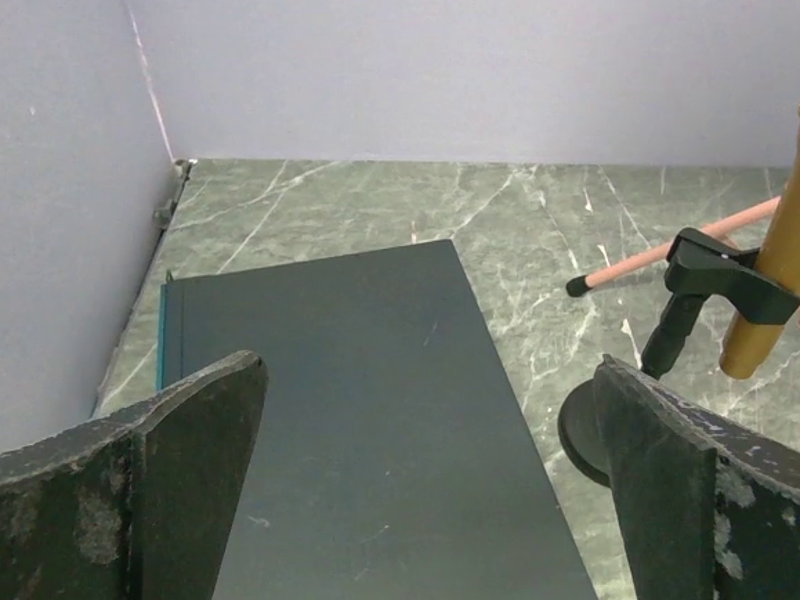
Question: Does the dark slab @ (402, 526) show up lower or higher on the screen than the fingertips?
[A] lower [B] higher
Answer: [A]

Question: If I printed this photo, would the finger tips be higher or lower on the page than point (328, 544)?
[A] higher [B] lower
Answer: [A]

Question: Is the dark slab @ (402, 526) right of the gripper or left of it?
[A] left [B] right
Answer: [A]

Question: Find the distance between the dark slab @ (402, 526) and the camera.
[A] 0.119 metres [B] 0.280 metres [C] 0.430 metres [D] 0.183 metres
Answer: [C]

